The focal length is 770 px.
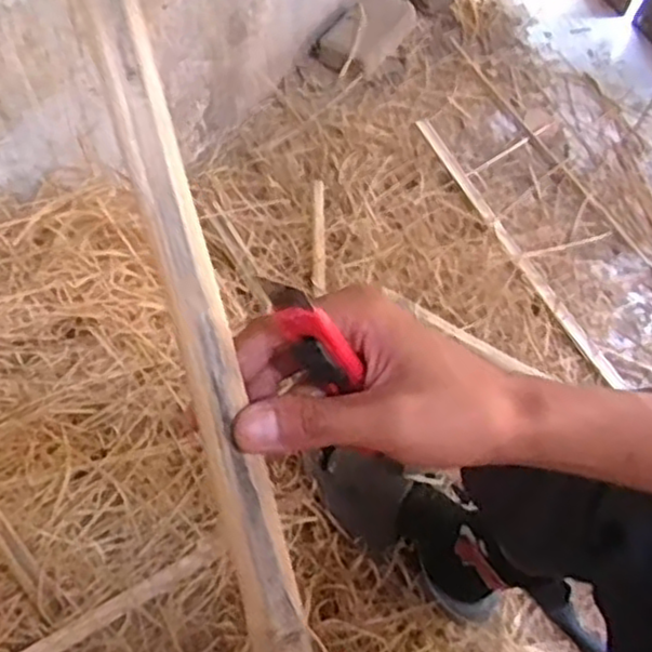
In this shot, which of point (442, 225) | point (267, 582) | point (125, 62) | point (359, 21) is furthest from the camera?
point (359, 21)

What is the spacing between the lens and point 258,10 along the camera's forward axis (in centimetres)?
120.8

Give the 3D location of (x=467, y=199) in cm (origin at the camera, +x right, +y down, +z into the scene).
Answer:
(22.9, -20.5, 122.4)

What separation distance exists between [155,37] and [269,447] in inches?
36.24

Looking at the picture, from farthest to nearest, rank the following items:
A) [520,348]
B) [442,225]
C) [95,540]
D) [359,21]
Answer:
[359,21] > [442,225] > [520,348] > [95,540]

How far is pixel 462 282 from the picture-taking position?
3.708 ft

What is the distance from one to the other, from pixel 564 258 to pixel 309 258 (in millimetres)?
397

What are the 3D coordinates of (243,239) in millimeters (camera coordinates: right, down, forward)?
(-119, -126, 1102)

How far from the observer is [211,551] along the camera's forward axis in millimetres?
868

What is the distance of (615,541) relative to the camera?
498 millimetres

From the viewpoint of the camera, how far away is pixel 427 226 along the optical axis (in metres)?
1.206

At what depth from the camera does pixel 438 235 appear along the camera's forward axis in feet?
3.924

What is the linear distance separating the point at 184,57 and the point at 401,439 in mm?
965

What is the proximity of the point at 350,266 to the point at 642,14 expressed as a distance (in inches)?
34.64

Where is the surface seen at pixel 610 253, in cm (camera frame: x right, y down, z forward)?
(45.3, -11.6, 121.1)

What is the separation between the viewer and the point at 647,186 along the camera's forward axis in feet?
4.219

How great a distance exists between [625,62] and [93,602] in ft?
4.288

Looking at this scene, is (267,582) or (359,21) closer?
(267,582)

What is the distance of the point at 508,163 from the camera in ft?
4.303

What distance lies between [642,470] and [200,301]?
0.751 feet

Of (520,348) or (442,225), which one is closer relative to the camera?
(520,348)

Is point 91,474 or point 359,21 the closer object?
point 91,474

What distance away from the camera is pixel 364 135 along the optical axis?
4.304ft
